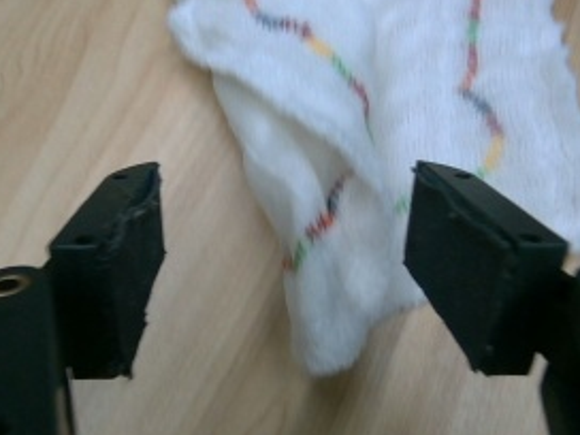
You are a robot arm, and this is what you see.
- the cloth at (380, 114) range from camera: 16.6 cm.
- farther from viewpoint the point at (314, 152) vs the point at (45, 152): The point at (45, 152).
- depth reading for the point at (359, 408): 12.8 cm.
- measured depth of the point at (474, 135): 16.5 cm.
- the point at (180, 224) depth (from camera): 15.0 cm.
